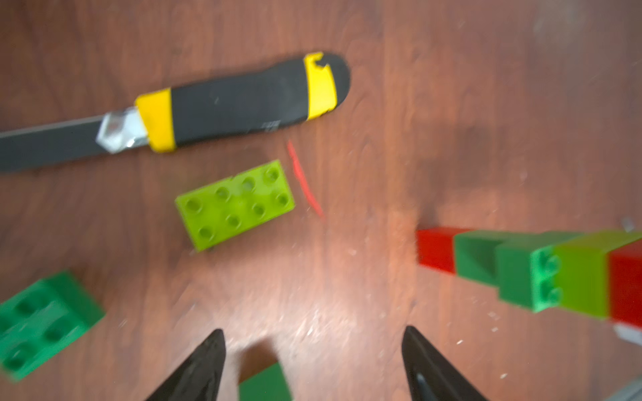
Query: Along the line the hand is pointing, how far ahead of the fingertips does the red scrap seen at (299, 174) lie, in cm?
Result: 10.1cm
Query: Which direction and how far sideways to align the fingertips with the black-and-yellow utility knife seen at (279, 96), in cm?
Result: Left by 2.4cm
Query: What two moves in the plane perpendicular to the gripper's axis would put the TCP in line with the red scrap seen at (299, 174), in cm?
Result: Left by 1.3cm and up by 3.1cm
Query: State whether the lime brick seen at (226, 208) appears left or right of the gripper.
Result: Left
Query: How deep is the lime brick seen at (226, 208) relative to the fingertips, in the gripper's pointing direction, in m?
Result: 0.058m
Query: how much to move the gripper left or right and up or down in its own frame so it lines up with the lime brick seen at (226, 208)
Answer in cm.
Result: Left by 5.4cm and up by 2.6cm
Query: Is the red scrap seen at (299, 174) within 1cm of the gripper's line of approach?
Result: No
